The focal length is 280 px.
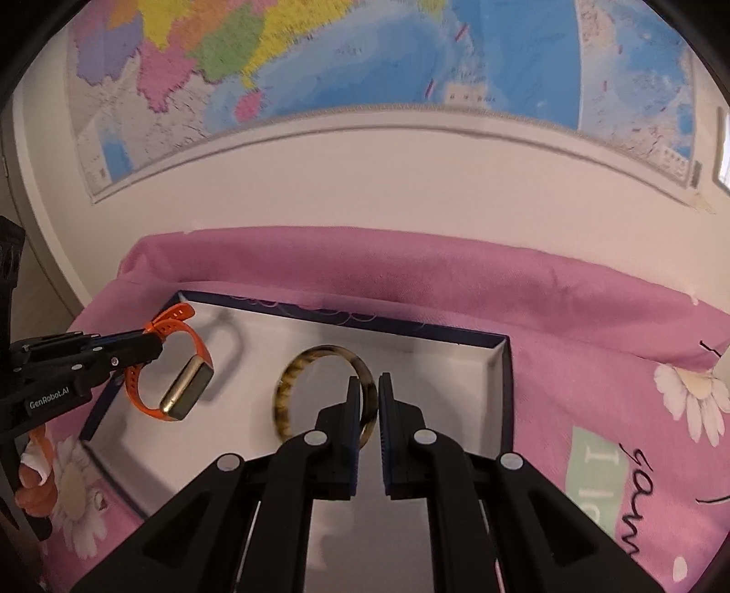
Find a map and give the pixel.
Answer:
[365,59]

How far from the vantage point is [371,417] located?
12.0cm

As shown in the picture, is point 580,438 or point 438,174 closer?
point 580,438

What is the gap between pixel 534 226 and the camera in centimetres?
20.0

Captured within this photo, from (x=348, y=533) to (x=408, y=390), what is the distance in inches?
3.87

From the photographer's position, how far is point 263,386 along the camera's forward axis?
7.42 inches

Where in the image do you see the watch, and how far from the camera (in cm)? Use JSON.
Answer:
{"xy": [183, 388], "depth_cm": 13.1}

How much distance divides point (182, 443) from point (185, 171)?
0.980 ft

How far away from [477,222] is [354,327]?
13.7 cm

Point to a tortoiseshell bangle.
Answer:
(292, 392)

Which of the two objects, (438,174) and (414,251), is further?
(414,251)

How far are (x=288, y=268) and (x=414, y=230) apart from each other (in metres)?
0.133

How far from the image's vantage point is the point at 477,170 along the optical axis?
0.186 metres

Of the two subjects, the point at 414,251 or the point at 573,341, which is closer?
the point at 573,341

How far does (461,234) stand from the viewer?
22.9cm

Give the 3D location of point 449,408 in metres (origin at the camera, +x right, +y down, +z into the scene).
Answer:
(0.052, 0.059, 0.166)

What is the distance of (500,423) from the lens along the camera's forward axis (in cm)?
13.9

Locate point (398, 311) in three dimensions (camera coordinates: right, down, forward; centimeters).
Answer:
(2.2, -0.3, 19.7)

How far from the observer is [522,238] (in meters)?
0.212

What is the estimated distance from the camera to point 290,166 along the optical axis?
22.7cm
